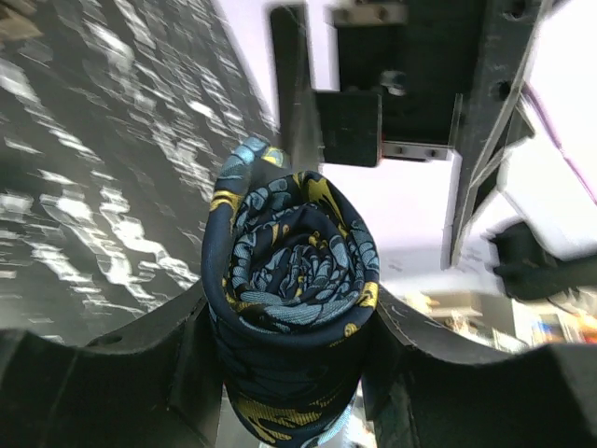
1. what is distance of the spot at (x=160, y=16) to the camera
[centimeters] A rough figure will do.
approx. 47 cm
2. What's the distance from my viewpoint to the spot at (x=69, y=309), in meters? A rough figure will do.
approx. 0.31 m
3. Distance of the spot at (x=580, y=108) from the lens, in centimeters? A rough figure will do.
approx. 53 cm
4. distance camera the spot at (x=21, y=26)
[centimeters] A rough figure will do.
approx. 26 cm
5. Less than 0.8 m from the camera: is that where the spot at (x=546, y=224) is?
yes
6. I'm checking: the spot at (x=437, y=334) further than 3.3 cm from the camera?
yes
